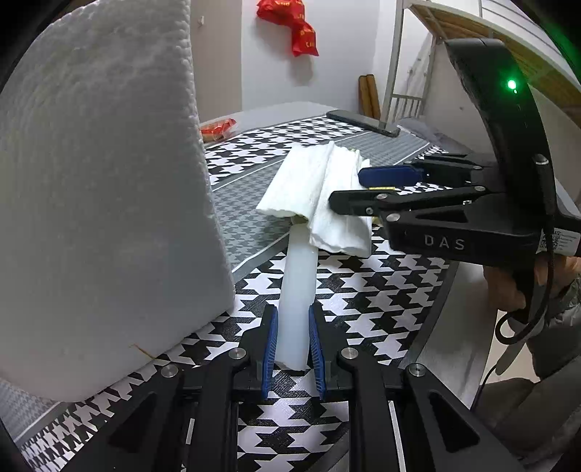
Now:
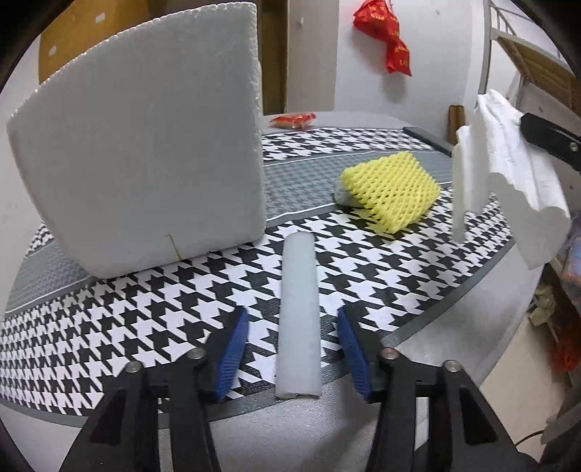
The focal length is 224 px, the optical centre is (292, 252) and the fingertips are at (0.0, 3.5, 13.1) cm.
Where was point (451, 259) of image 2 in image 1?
[418, 272]
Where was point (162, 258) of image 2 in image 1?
[134, 364]
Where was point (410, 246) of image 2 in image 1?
[372, 275]
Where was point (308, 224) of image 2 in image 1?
[277, 266]
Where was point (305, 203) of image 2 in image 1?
[262, 238]
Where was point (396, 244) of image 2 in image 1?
[357, 279]
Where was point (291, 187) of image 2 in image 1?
[238, 221]
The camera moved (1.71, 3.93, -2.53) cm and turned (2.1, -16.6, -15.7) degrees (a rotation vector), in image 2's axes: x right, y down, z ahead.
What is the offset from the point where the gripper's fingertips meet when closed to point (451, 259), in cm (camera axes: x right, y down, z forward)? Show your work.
Match in image 1: (418, 272)
Lens distortion: too large to triangulate
Depth ≈ 14.8 cm
Right of the camera ≈ 12.9 cm
Down from the camera ≈ 0.5 cm
From the fingertips = (right, down, depth) − fingertips = (12.9, 0.5, 14.8) − (0.0, 3.5, 13.1) = (12.9, -3.0, 1.7) cm
Between the fingers? no
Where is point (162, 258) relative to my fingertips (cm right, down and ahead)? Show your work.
Match in image 1: (134, 364)
Lens distortion: too large to triangulate
Depth ≈ 13.6 cm
Right of the camera ≈ -9.0 cm
Down from the camera ≈ 0.4 cm
From the fingertips = (right, down, depth) − fingertips = (-9.0, 0.4, 13.6) − (0.0, 3.5, 13.1) = (-9.0, -3.1, 0.5) cm
Between the fingers? no
